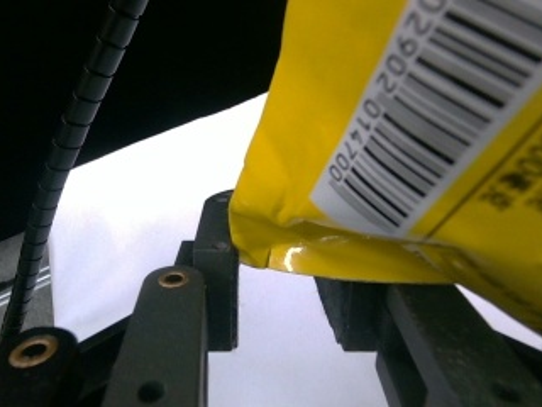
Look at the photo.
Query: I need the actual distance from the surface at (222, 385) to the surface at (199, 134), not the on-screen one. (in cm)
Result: 25.5 cm.
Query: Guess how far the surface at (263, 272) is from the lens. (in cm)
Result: 25.2 cm.
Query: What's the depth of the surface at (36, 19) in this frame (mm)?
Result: 742 mm.
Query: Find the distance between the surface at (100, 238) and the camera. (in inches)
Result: 11.7 in.
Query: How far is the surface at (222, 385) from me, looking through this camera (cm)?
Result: 20.1 cm.
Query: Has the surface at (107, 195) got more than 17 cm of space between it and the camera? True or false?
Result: True.
